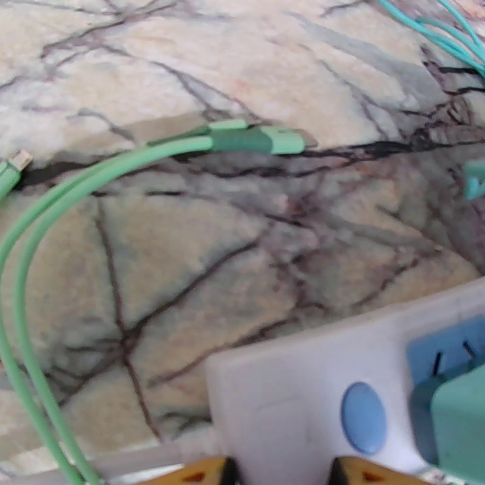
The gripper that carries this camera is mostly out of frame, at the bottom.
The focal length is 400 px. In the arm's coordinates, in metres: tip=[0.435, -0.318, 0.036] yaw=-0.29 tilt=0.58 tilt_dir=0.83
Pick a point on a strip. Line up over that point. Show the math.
Strip: pixel (289, 369)
Going straight down, the gripper lands at: (264, 459)
Offset right in the picture ≈ 0.007 m
Offset up in the picture ≈ 0.023 m
Picture right, in the arm's axes = (cos(yaw), sin(yaw)) = (cos(-0.29), sin(-0.29)) = (0.958, -0.286)
Picture up, in the arm's axes = (-sin(yaw), cos(yaw)) = (0.286, 0.958)
Move = offset right × picture right + offset up × picture up = 0.007 × (0.958, -0.286) + 0.023 × (0.286, 0.958) = (0.013, 0.020) m
New position = tip + move = (0.435, -0.318) + (0.013, 0.020) = (0.448, -0.298) m
Distance to move = √(0.013² + 0.020²) = 0.024 m
Lined up to begin with (within 0.02 m)? 0.024 ≥ 0.02, so no
